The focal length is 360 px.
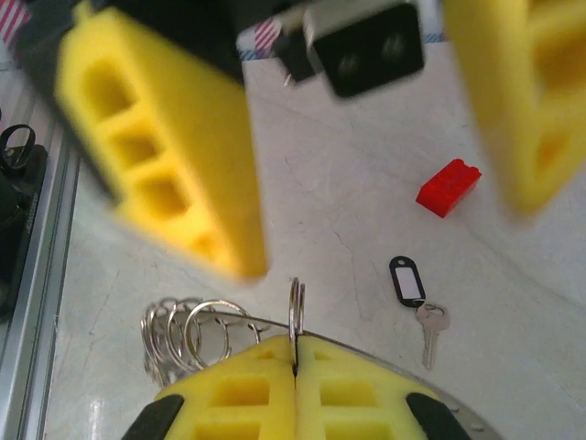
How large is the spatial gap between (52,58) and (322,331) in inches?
9.39

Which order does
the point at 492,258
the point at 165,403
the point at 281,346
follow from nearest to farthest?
the point at 165,403 < the point at 281,346 < the point at 492,258

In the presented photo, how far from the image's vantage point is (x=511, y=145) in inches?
2.50

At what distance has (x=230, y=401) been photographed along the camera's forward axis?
0.234ft

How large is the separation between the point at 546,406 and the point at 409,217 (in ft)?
0.567

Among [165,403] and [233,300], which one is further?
[233,300]

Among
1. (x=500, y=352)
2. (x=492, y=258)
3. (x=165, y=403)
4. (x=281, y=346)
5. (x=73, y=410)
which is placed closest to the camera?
(x=165, y=403)

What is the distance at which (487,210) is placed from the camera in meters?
0.350

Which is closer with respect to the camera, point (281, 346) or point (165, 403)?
point (165, 403)

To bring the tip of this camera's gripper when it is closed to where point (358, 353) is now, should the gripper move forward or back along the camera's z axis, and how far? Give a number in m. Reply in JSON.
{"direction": "forward", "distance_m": 0.162}

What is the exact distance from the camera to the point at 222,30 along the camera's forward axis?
105 mm

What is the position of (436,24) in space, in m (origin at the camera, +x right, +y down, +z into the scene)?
(0.266, -0.355, 0.643)

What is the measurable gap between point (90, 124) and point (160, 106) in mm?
15

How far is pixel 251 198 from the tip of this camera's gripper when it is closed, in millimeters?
43

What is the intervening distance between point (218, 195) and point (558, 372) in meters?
0.289

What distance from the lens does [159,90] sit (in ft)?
0.222

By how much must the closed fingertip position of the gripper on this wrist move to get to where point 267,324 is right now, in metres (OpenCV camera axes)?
(-0.017, 0.042, 0.173)

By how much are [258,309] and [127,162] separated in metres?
0.217

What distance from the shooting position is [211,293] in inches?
11.08

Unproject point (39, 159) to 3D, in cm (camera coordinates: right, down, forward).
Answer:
(-25.8, -6.4, 36.9)

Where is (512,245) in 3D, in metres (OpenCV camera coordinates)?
(0.202, 0.022, 0.323)

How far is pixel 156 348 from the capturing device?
25.2 centimetres

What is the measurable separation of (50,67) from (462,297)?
300 mm

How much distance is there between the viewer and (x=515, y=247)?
0.320 m

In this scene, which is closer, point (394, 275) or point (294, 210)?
point (394, 275)

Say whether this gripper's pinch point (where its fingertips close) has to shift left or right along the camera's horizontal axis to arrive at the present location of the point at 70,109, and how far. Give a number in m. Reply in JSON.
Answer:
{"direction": "left", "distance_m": 0.043}

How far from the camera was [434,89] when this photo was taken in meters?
0.498
